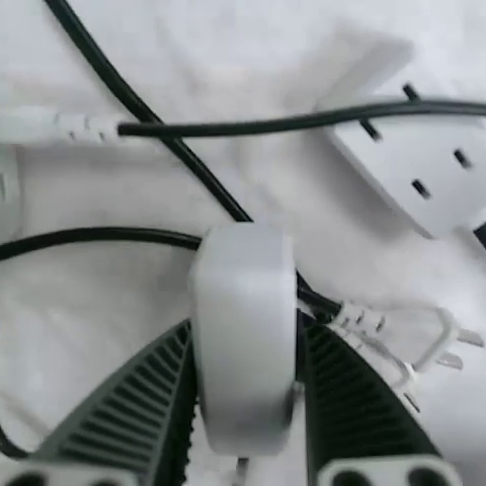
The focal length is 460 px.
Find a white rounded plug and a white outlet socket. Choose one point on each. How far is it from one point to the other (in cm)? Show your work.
White rounded plug: pixel (242, 294), depth ~ 9.8 cm
White outlet socket: pixel (423, 161), depth ~ 12.0 cm
Difference in the image plane ~ 5.7 cm
Depth difference = 12.0 - 9.8 = 2.2 cm
Total distance = sqrt(difference in the image plane**2 + depth difference**2) = sqrt(5.7**2 + 2.2**2) = 6.1 cm
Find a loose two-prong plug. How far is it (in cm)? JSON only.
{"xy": [423, 340], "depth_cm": 16.1}
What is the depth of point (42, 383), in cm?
18.1
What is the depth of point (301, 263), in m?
0.143
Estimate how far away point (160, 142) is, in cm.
12.0
